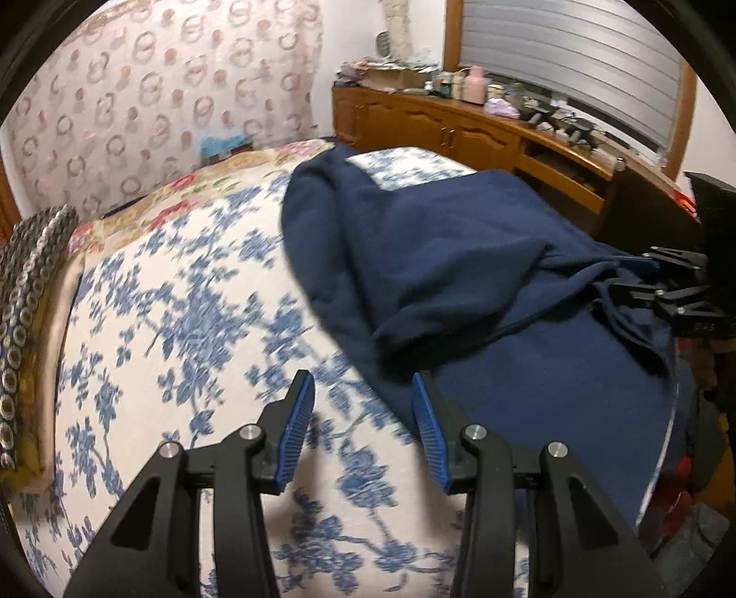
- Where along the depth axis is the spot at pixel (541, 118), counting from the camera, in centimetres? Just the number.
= 88.4
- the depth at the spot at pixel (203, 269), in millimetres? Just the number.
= 206
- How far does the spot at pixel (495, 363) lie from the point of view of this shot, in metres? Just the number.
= 0.140
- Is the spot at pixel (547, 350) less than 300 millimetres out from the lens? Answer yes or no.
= yes
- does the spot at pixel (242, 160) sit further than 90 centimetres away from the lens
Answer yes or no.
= yes
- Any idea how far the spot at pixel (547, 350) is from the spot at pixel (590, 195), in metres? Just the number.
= 1.069
